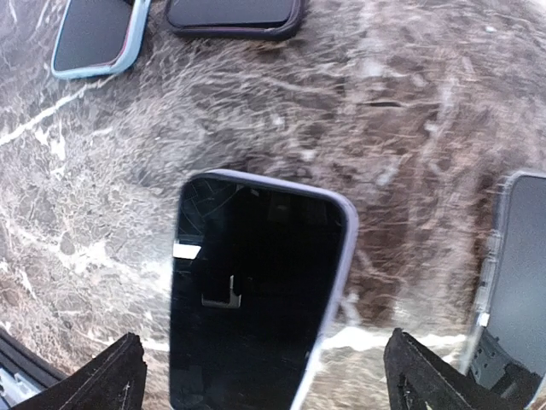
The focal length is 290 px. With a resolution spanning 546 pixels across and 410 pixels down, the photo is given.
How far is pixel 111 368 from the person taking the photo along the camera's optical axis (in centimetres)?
7.2

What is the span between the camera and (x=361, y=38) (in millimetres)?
120

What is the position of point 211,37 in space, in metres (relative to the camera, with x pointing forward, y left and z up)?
(0.132, 0.028, 0.086)

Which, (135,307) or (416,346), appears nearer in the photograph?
(416,346)

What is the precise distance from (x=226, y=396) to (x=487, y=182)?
175mm

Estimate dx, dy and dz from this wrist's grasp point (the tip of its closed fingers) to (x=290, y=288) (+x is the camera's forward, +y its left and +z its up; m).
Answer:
(0.031, -0.011, 0.016)

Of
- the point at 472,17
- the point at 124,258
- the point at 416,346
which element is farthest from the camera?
the point at 124,258

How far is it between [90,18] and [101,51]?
0.111 ft

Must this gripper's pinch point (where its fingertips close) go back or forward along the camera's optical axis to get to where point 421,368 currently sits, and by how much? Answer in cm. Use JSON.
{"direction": "back", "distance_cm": 2.2}

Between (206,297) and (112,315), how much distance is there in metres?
0.086

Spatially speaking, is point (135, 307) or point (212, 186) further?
point (135, 307)

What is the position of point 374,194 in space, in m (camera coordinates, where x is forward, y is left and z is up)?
(0.126, -0.050, 0.005)

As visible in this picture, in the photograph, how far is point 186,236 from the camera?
130 mm

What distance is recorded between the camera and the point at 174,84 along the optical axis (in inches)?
5.57

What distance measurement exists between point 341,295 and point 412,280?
3.6 cm

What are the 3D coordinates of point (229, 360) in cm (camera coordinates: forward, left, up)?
(13.4, 1.8, -7.9)

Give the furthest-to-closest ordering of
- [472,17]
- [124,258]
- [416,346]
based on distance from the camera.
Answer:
1. [124,258]
2. [472,17]
3. [416,346]

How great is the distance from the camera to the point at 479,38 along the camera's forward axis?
0.347 ft

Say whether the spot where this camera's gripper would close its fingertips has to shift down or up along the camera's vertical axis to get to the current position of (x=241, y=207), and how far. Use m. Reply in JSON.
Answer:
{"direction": "up", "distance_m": 0.051}

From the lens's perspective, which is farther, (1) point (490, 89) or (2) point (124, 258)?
(2) point (124, 258)

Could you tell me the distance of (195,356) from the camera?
137 millimetres

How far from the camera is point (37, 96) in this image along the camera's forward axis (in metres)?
0.167

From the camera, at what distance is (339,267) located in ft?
0.399

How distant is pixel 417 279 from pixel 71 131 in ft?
0.726

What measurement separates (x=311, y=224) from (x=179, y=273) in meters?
0.066

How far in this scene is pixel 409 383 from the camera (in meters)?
0.078

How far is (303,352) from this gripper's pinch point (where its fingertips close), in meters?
0.042
